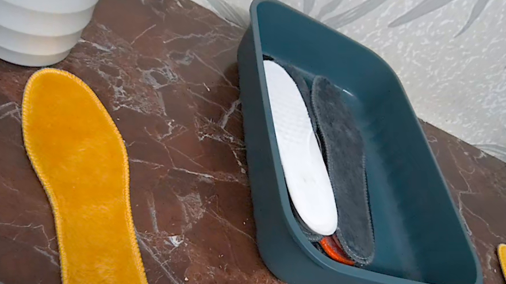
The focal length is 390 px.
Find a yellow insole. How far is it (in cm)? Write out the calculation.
Position in the image: (88, 207)
Endpoints: (53, 217), (130, 199)
Size in pixels = √((130 − 53)² + (217 − 199)²) = 79 px
True size ≈ 5.9 cm
Distance from the camera = focal length × true size ÷ size in pixels = 390 × 5.9 ÷ 79 = 29.1 cm
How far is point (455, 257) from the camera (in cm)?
41.5
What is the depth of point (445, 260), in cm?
42.2
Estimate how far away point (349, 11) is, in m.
0.590
